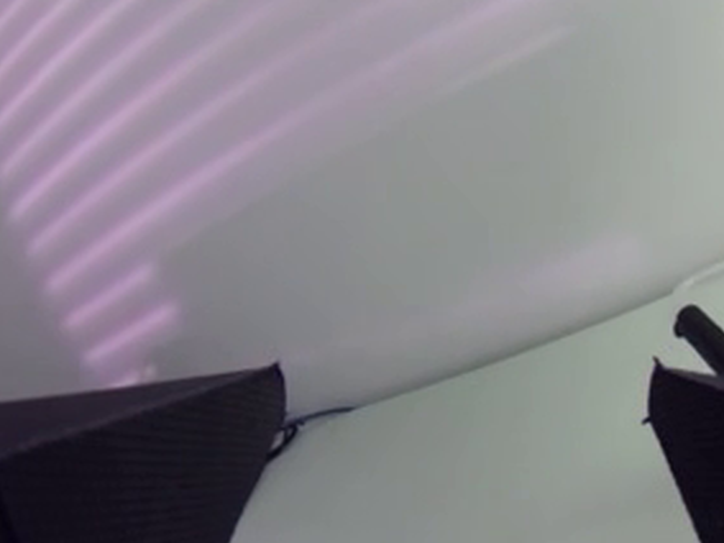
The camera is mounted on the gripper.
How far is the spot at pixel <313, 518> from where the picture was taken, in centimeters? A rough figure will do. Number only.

61

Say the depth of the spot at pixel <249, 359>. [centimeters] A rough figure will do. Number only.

85

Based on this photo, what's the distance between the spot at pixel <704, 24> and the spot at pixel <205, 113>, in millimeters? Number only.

650

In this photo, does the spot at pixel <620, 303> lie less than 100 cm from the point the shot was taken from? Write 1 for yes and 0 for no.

1

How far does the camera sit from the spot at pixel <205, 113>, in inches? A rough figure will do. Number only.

29

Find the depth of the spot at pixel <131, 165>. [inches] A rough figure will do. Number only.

31

